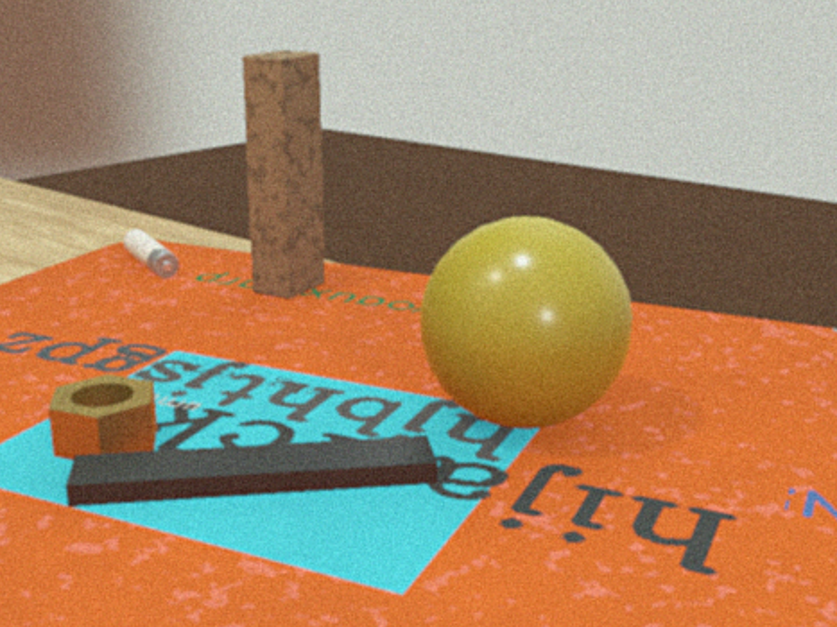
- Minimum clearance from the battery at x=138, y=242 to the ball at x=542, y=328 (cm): 16
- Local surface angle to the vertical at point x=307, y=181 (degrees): 0
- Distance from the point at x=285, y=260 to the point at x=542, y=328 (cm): 16
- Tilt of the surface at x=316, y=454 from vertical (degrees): 90
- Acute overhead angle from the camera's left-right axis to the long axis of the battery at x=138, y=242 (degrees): 60
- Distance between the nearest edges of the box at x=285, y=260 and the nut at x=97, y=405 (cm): 12
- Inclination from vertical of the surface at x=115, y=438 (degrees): 0
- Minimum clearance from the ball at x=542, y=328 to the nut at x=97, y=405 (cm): 7
